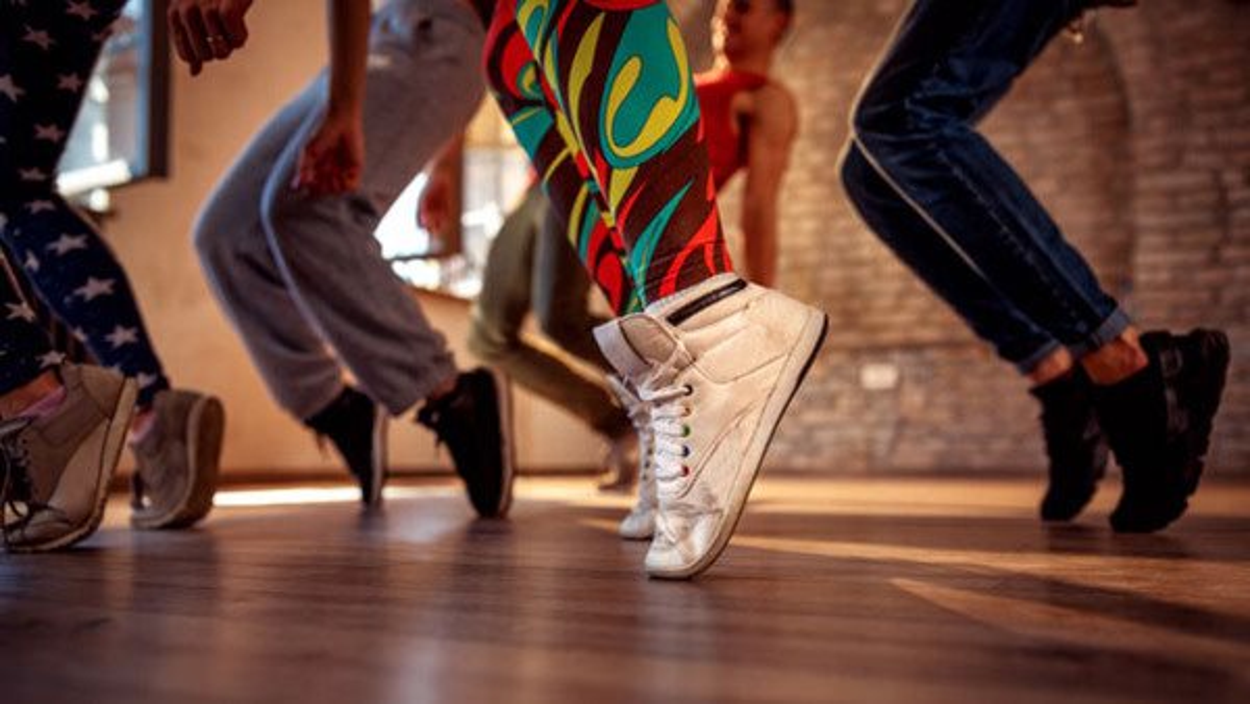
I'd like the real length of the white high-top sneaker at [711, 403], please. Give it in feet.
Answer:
approx. 0.8 feet
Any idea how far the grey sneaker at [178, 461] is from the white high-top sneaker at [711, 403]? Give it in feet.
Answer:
approx. 3.1 feet
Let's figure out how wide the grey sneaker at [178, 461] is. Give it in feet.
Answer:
approx. 0.3 feet
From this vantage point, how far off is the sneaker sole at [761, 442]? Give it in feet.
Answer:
approx. 4.7 feet
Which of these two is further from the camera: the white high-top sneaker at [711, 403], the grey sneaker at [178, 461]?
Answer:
the grey sneaker
